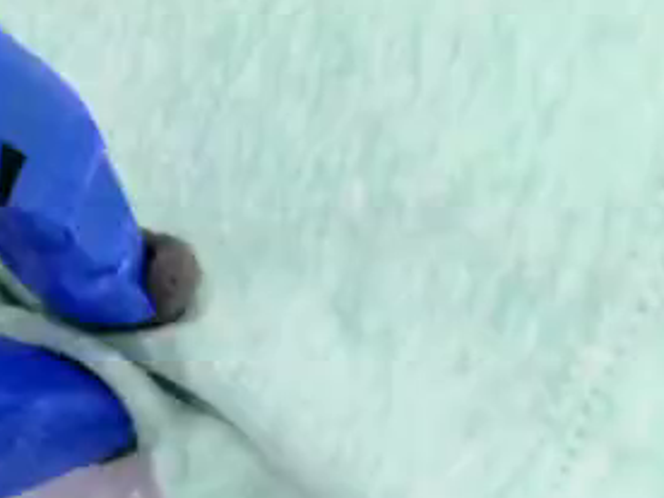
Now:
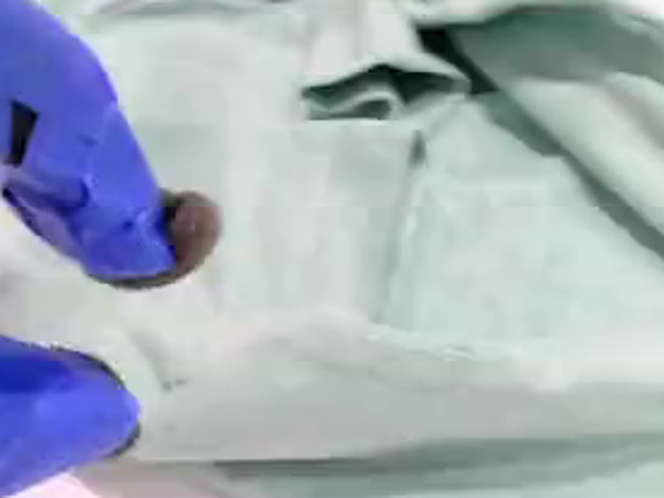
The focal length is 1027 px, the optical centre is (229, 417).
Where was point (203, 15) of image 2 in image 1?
out of view
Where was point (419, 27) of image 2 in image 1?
out of view
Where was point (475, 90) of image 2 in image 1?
out of view
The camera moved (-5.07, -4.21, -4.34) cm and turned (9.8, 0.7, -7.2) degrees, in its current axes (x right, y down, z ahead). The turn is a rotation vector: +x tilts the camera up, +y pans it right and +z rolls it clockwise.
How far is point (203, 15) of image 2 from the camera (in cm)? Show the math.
In image 1: out of view, so can't triangulate
Depth ≈ 27.0 cm
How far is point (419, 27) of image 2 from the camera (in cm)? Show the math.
In image 1: out of view, so can't triangulate
Depth ≈ 23.6 cm
